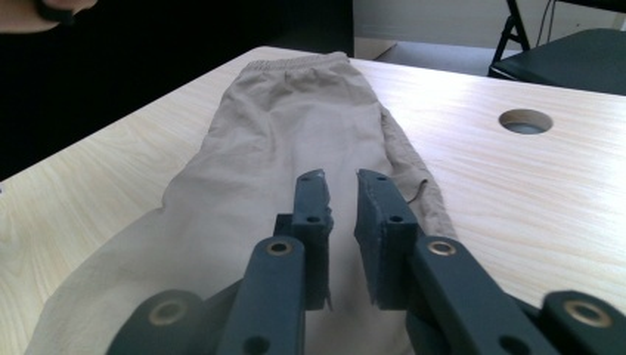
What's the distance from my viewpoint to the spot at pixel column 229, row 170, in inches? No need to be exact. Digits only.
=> 14
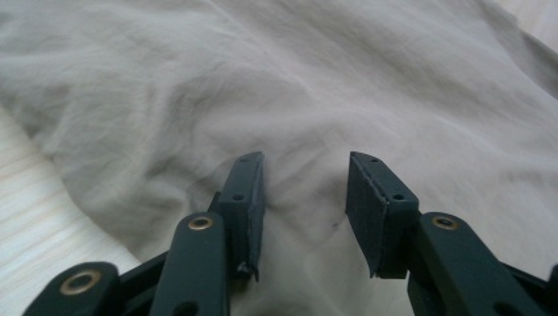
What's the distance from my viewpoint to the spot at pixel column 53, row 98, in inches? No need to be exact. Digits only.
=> 4
